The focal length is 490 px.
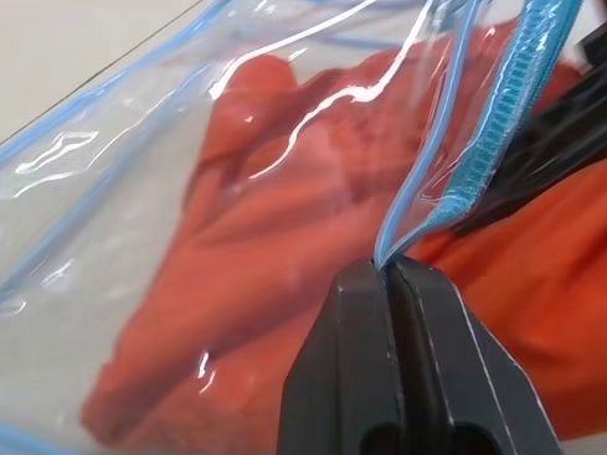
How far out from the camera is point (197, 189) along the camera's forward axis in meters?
0.173

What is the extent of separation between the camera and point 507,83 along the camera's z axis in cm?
9.3

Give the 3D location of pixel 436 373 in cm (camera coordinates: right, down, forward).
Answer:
(1.7, 1.9, 6.0)

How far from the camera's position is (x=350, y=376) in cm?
6.0

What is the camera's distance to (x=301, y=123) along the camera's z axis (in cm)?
17.4

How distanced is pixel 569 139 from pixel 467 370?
85 mm

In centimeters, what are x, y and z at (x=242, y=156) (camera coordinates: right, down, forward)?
(-2.1, -2.5, 17.3)

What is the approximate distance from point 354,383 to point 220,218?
0.109 meters

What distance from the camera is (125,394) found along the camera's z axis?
13.5 centimetres

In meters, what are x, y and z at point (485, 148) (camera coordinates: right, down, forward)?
(0.036, -0.016, 0.094)

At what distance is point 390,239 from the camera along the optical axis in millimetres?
91

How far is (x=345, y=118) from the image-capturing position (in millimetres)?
170

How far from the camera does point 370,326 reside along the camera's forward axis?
0.221ft

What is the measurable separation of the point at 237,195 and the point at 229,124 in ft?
0.100

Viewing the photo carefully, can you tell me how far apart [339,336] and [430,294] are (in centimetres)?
1.7

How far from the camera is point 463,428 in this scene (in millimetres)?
55
